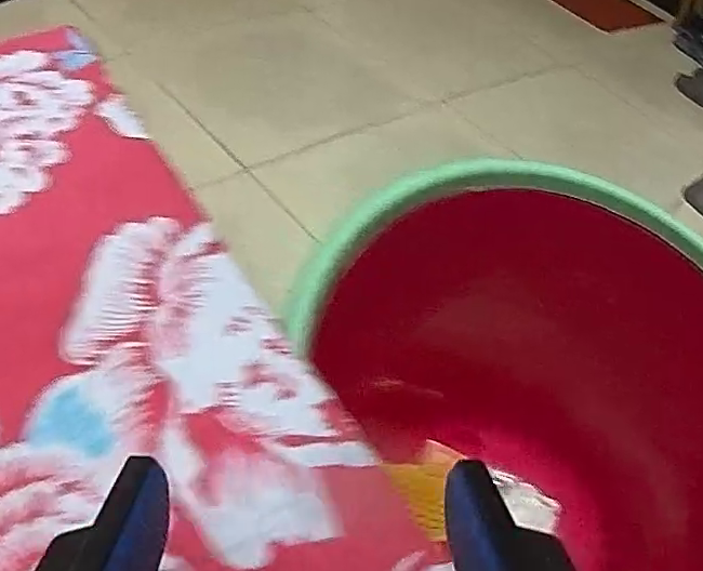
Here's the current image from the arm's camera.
The camera is separated from the spot at pixel x=619, y=133 by 4.7 feet.
Measured from the camera, the spot at pixel x=375, y=244 is 1.0 feet away.
The difference in camera distance, the spot at pixel x=693, y=7 minus the spot at pixel x=585, y=491, is 5.1 feet.
The camera's distance to the spot at pixel x=74, y=289 comes out to 0.7 feet.
The spot at pixel x=291, y=107 appears at a camera distance of 4.2 feet.
The camera is separated from the spot at pixel x=446, y=125 by 4.4 feet.
Between the spot at pixel x=446, y=125 and the spot at pixel x=693, y=7, the distance is 4.6 feet.
